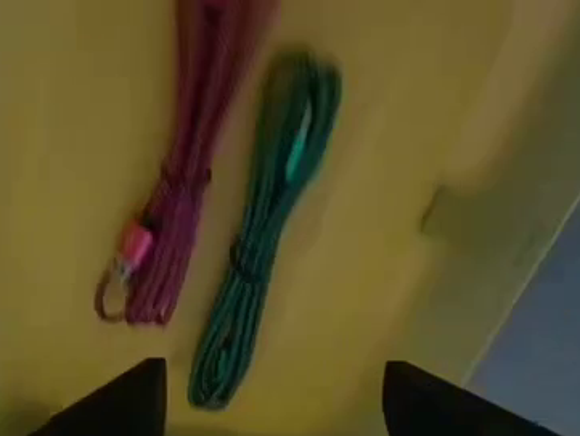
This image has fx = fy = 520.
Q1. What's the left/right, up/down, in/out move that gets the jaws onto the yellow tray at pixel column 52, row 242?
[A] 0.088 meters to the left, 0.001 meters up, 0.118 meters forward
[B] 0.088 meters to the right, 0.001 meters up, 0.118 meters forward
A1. [A]

